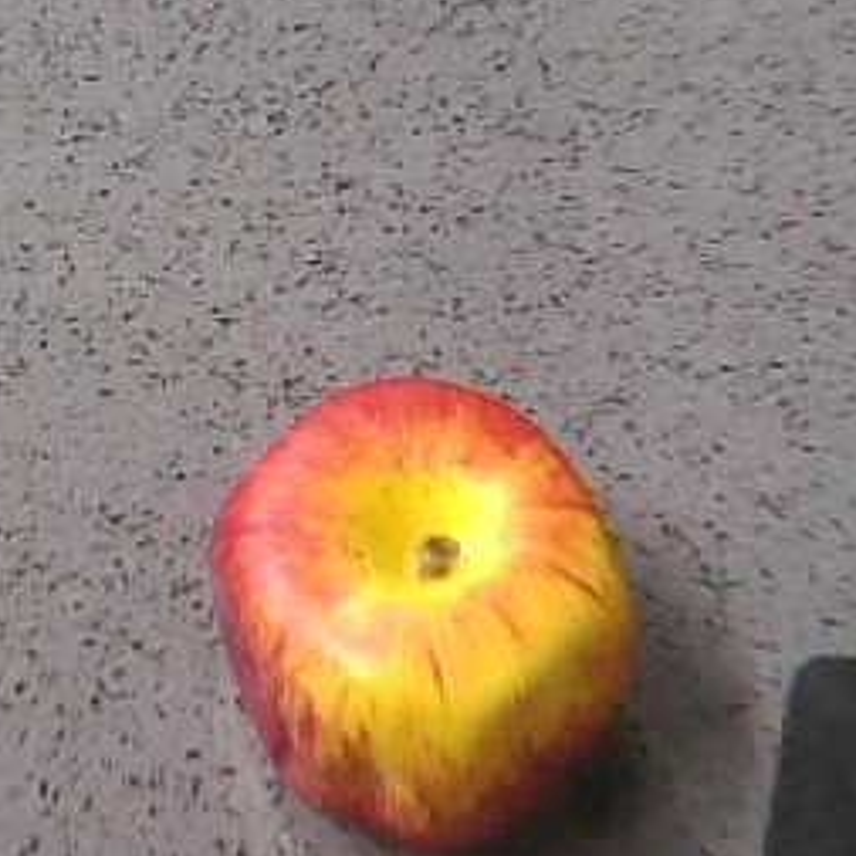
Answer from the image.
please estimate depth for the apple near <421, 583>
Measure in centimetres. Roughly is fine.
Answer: 27 cm
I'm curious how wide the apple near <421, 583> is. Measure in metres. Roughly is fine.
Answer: 0.07 m
